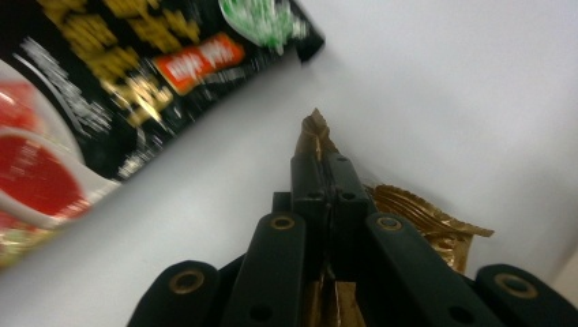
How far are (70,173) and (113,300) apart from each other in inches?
2.13

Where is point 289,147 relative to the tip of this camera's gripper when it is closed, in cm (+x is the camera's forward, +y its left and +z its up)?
(2.1, 0.8, 1.3)

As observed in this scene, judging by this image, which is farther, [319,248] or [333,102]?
[333,102]

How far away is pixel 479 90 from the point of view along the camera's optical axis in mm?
141

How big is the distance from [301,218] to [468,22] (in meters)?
0.143

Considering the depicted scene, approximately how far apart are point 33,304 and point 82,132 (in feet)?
0.240

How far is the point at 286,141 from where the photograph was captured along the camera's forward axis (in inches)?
5.28

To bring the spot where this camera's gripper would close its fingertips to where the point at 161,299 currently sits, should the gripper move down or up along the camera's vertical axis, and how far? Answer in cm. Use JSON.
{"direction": "down", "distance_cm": 1.8}

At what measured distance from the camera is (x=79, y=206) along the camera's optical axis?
0.331 ft

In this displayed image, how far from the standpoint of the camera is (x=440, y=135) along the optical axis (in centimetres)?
13.6

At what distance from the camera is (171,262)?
0.401 feet

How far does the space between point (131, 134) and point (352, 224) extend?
3.31 inches

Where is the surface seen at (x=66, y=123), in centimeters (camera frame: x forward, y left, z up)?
(11.0, 8.3, 1.5)

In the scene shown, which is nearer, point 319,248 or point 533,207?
point 319,248

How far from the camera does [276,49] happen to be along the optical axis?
0.115 m

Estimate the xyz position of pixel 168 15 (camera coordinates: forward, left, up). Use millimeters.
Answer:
(126, 51, 63)

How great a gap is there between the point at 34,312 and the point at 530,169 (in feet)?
0.716

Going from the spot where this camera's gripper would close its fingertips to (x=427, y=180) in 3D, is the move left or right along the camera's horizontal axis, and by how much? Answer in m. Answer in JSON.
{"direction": "right", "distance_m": 0.053}

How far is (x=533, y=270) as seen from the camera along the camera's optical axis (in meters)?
0.123

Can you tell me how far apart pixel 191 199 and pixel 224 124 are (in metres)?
0.036

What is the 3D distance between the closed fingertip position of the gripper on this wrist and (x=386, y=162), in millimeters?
41

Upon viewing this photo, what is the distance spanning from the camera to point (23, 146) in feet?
0.355

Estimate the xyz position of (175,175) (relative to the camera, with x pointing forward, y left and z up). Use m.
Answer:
(0.130, 0.050, -0.005)

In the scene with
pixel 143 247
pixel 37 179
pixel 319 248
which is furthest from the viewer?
pixel 143 247

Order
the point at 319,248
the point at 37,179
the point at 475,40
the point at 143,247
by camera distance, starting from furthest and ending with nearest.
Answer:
the point at 475,40 → the point at 143,247 → the point at 37,179 → the point at 319,248

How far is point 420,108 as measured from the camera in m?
0.138

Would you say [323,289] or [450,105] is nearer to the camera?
[323,289]
